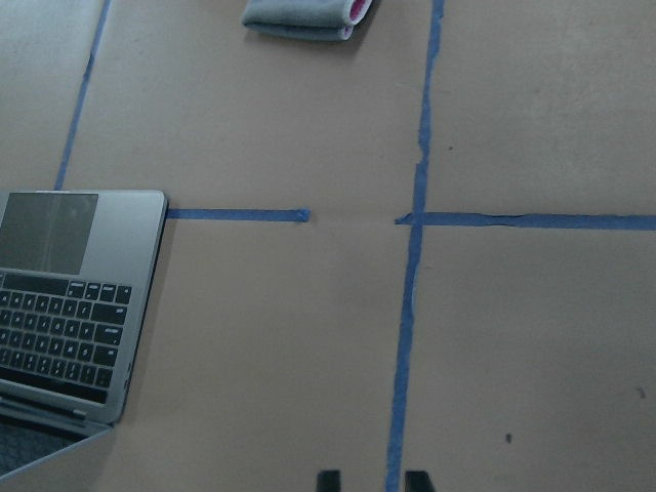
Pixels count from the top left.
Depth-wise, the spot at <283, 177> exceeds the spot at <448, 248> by 7 centimeters.
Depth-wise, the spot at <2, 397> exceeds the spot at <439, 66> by 6 centimeters.
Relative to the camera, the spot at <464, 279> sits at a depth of 34 centimeters.
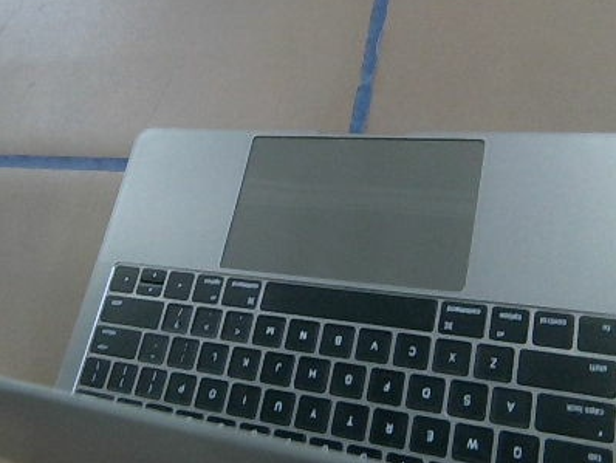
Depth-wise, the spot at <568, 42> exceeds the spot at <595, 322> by 7 centimeters.
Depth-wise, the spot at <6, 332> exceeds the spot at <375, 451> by 11 centimeters.
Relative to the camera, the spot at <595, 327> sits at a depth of 33 centimeters.
